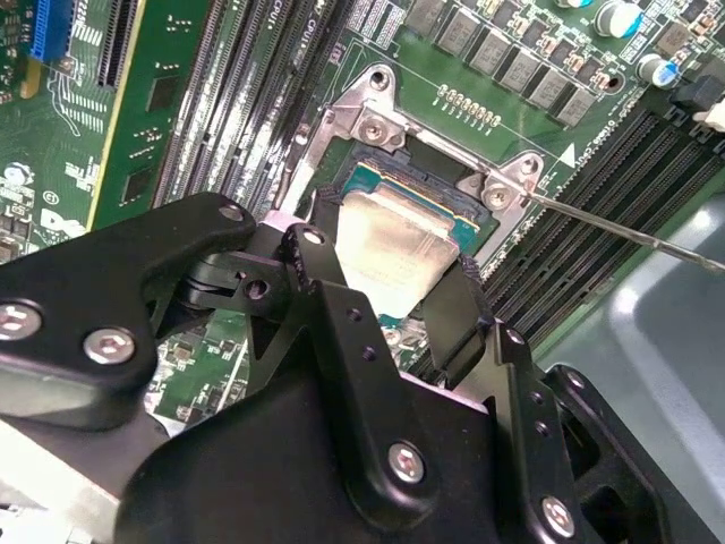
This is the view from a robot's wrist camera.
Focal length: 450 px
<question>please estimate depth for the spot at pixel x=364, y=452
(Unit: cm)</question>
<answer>6.0 cm</answer>
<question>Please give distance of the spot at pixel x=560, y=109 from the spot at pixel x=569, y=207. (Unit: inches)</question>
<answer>1.3 in</answer>
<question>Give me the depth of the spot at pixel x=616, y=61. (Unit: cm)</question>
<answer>12.9 cm</answer>
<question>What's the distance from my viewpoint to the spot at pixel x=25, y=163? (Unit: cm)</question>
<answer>14.8 cm</answer>
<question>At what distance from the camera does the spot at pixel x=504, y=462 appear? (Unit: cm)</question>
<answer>7.7 cm</answer>
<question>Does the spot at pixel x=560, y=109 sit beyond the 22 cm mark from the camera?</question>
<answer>nope</answer>
